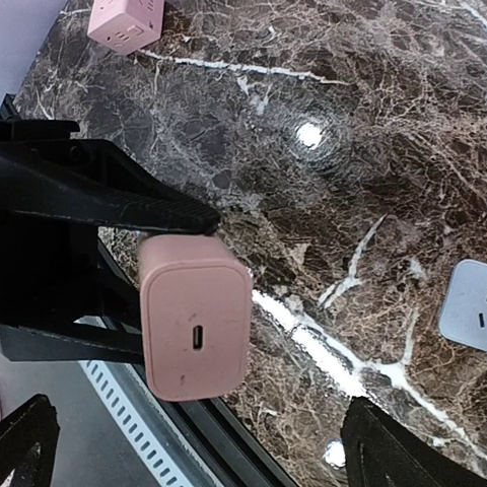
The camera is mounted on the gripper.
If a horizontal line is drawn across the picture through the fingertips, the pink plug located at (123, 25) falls above it.
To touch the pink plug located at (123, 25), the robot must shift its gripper 80 millimeters to the left, 158 millimeters up and 304 millimeters forward.
